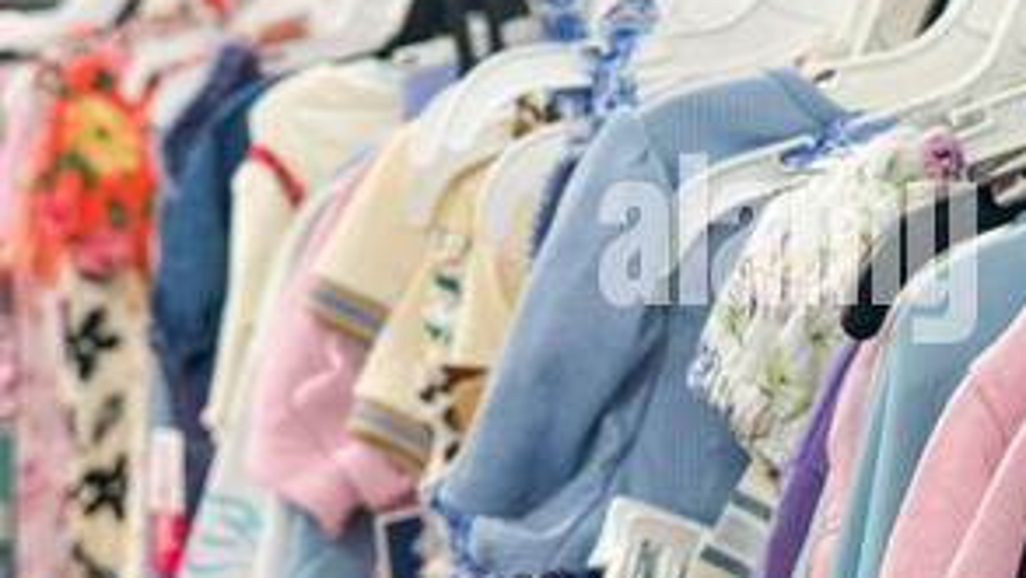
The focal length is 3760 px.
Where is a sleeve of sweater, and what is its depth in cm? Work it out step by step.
Position in the image: (572, 334)
Edge pixels: (495, 516), (642, 124)
Size in the image = √((642 − 495)² + (516 − 124)²) = 419 px
Real size ≈ 24.4 cm
Distance = focal length × real size ÷ size in the image = 3760 × 24.4 ÷ 419 = 219.0 cm
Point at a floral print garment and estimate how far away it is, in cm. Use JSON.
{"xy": [103, 478], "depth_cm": 330.2}
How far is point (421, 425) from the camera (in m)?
2.474
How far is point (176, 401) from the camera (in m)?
2.987
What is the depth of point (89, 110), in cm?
324.5
